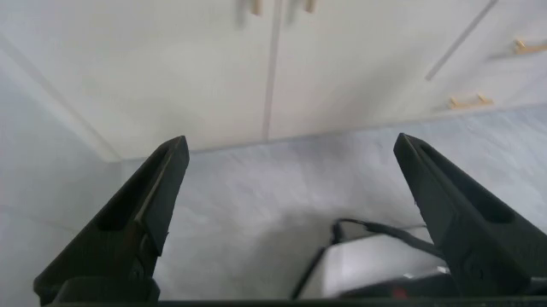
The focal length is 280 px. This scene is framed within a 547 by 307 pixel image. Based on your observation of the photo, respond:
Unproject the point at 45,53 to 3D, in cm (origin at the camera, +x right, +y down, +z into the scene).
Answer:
(-36.5, -16.1, 43.2)

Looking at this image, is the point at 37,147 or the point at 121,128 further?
the point at 121,128

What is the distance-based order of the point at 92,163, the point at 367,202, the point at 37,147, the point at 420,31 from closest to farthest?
the point at 37,147 < the point at 420,31 < the point at 92,163 < the point at 367,202

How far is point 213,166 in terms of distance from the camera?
2.964 feet

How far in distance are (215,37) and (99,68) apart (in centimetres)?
21.1

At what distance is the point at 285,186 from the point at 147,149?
424 millimetres

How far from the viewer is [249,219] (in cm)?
84.4

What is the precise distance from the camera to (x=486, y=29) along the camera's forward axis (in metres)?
0.62

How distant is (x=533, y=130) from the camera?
3.579ft

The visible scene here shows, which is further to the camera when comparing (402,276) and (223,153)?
(223,153)

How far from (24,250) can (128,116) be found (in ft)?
0.99

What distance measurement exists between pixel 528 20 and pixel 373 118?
1.344ft

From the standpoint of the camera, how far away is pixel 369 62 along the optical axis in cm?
63.1

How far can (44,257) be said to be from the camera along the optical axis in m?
0.47

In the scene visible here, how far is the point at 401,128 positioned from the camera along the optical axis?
1033mm

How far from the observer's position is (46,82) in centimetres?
48.0

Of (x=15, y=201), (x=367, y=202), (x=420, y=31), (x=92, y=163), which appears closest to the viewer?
(x=15, y=201)

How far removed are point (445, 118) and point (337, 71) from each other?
25.62 inches

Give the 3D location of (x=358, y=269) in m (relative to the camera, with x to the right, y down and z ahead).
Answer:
(0.172, 0.239, 0.583)

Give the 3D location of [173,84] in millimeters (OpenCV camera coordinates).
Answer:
(-204, -142, 554)

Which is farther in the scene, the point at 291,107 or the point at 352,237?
the point at 291,107

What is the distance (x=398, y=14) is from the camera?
1.718 ft

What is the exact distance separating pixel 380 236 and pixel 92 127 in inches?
26.83
